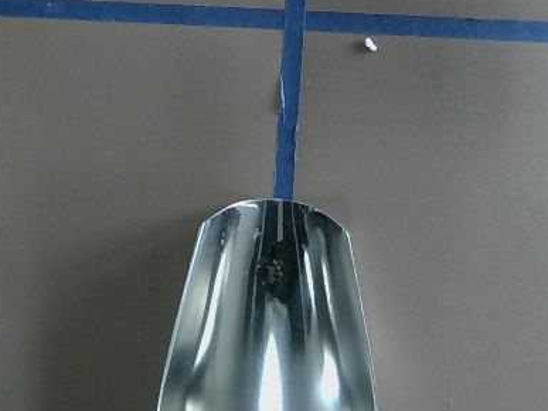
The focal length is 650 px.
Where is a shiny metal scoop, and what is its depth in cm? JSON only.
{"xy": [268, 410], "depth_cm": 30.4}
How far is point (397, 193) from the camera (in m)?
0.324
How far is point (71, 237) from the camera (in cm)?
33.0
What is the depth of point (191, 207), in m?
0.327
